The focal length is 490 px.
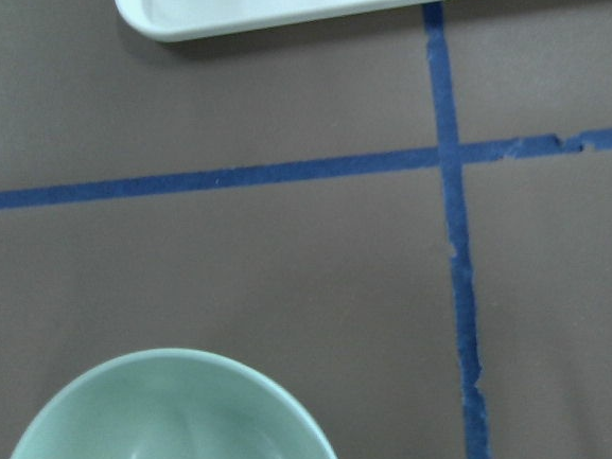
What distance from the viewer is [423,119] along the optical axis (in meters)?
0.233

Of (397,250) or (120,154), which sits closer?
(397,250)

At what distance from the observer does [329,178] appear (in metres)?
0.237

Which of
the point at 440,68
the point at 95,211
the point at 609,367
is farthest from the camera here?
the point at 95,211

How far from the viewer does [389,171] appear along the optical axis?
232 millimetres

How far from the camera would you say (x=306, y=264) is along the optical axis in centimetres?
23.1

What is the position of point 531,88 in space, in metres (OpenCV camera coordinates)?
(0.106, -0.066, 0.226)

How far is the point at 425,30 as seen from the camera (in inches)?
9.46

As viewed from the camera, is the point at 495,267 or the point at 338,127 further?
the point at 338,127

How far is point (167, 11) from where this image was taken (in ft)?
0.867

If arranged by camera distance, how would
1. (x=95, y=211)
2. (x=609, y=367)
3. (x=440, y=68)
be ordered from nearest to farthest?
(x=609, y=367), (x=440, y=68), (x=95, y=211)

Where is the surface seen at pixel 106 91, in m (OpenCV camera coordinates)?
(-0.108, -0.075, 0.268)

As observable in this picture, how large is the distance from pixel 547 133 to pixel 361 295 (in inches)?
4.46

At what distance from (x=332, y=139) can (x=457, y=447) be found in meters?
0.150

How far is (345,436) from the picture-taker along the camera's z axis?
8.48 inches

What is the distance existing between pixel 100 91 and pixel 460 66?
0.189 m

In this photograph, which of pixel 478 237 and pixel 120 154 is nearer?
pixel 478 237

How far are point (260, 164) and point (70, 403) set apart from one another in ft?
0.433

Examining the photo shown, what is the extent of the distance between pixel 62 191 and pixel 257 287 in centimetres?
11.9

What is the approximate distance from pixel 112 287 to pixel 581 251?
0.220m

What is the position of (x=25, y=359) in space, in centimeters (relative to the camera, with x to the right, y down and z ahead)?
(-14.0, 6.5, 24.9)

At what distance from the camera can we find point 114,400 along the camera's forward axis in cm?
20.6

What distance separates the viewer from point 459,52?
0.772ft
